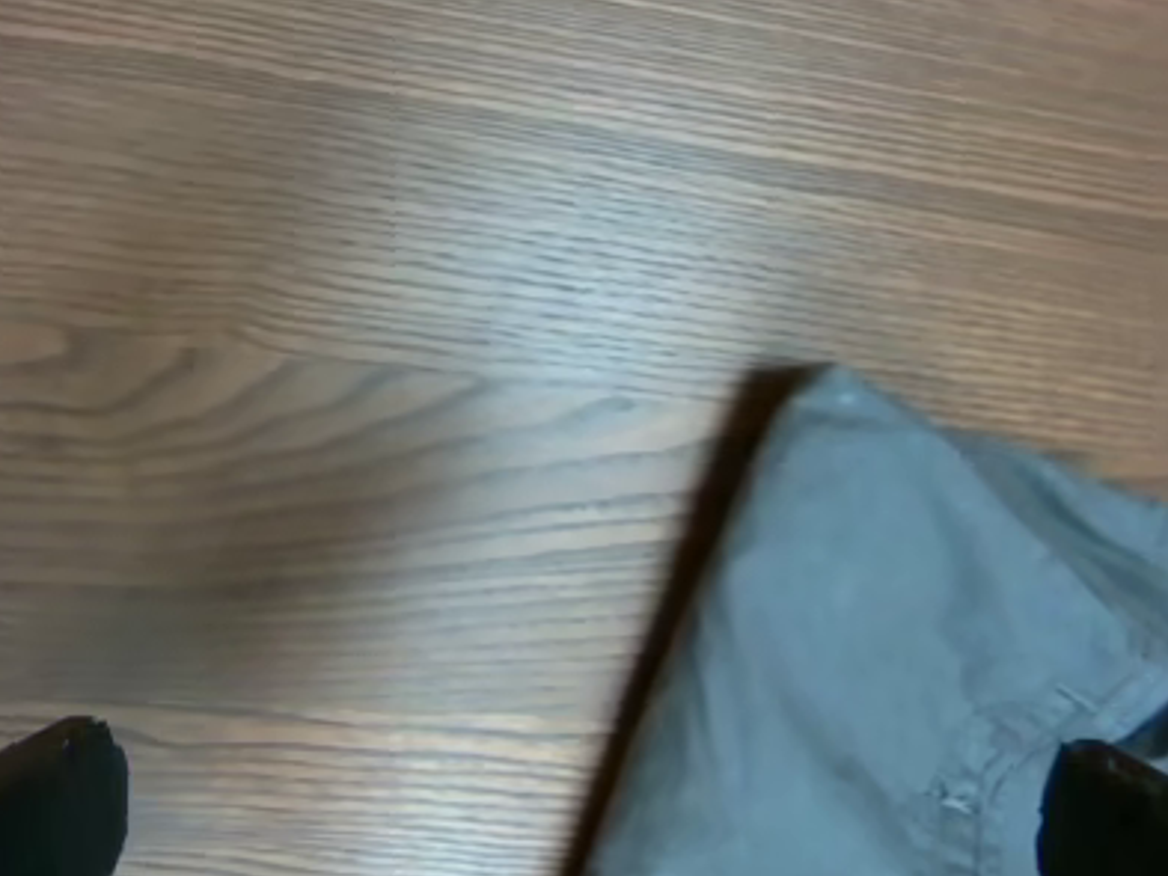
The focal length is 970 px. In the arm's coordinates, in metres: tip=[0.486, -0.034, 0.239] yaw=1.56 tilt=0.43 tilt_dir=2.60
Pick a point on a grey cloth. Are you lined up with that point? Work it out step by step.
Grey cloth: at (964, 607)
Going straight down, the gripper lands at: (424, 470)
Offset right in the image ≈ 0.203 m
Offset up in the image ≈ -0.054 m
Image right, in the arm's axes = (cos(yaw), sin(yaw)) = (cos(1.56), sin(1.56)) = (0.011, 1.000)
Image up, in the arm's axes = (-sin(yaw), cos(yaw)) = (-1.000, 0.011)
Move = offset right · image right + offset up · image up = 0.203 · (0.011, 1.000) + (-0.054) · (-1.000, 0.011) = (0.056, 0.202) m
New position = tip + move = (0.486, -0.034) + (0.056, 0.202) = (0.542, 0.168) m
Distance to move = √(0.056² + 0.202²) = 0.210 m
Lined up (within 0.02 m)? 0.210 ≥ 0.02, so no
